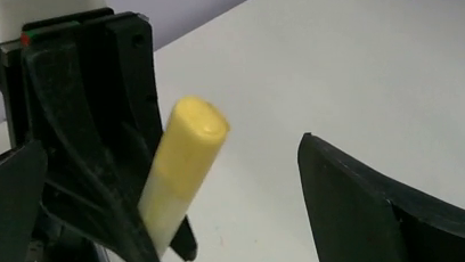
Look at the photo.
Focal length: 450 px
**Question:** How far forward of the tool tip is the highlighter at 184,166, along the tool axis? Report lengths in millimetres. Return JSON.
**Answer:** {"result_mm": 9}

